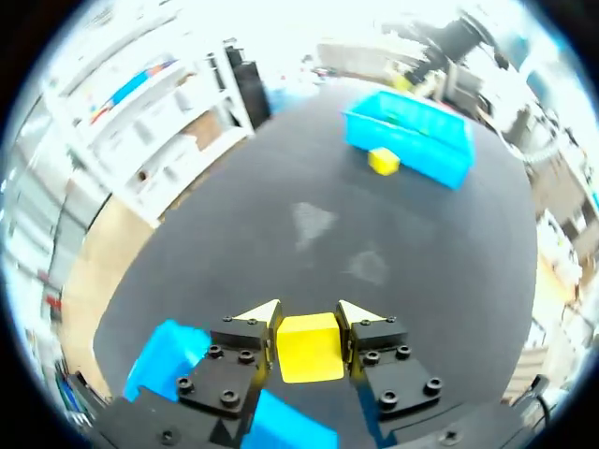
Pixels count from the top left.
Prompt: What's the z-distance of pixel (x=315, y=133) from the camera? Answer in cm. Roughly is fine.
Response: I'd estimate 38 cm.

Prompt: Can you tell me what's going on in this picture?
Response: A gripper holds a yellow cube above a dark table with blue containers on it, in a bright room with white shelves and other equipment in the background.

Prompt: Which lies at a shorter distance from the camera: pixel (x=348, y=251) or pixel (x=208, y=75)?
Response: pixel (x=348, y=251)

Prompt: which one closer to camera, pixel (x=277, y=294) or pixel (x=317, y=208)?
Response: That would be pixel (x=277, y=294).

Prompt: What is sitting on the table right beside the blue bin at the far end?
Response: a small yellow cube

Prompt: Identify the one closer to the camera: the held yellow cube @ (x=307, y=350) or pixel (x=264, y=78).
Response: The held yellow cube @ (x=307, y=350) sits closer.

